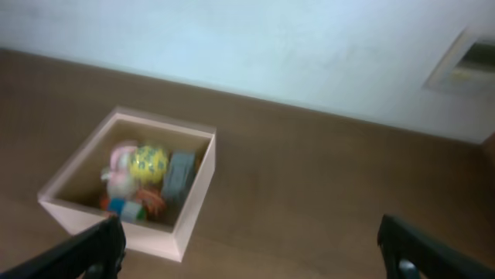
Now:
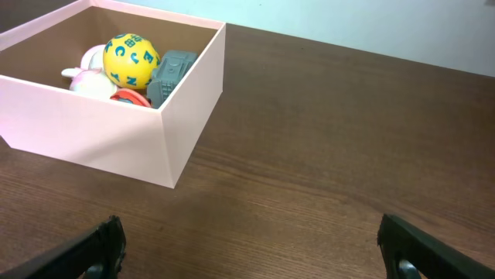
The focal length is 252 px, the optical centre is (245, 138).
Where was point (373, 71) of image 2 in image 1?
[337, 138]
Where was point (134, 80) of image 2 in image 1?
[151, 181]
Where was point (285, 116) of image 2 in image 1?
[261, 192]
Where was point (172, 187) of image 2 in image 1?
[180, 261]
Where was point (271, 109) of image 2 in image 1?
[252, 186]
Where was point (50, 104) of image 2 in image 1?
hidden
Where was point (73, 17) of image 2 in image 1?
[106, 134]
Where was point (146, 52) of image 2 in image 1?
[159, 161]
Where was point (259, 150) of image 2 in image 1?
[241, 226]
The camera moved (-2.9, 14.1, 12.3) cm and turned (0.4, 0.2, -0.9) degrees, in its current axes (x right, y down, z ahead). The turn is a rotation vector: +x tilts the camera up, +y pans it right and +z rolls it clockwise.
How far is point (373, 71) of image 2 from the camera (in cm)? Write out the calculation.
Match in image 1: (337, 138)
Lens distortion: small
With the camera's turn undone = (337, 138) rotated by (-0.4, -0.2, 0.9) degrees = (336, 141)
Shift in y = 141 - 71 = 70 px
Pixels from centre = 141 - 138 = 3 px
Depth = (focal length * move down - pixels from centre * move ahead) / shift = (252 * 14.1 - 3 * 12.3) / 70 = (3553.2 - 36.9) / 70 = 3516.3 / 70 = 50.2 cm
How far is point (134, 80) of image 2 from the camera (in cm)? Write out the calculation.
Match in image 1: (151, 181)
Lens distortion: small
With the camera's turn undone = (151, 181) rotated by (-0.4, -0.2, 0.9) degrees = (149, 181)
Shift in y = 181 - 80 = 101 px
Pixels from centre = 181 - 138 = 43 px
Depth = (focal length * move down - pixels from centre * move ahead) / shift = (252 * 14.1 - 43 * 12.3) / 101 = (3553.2 - 528.9) / 101 = 3024.3 / 101 = 29.9 cm
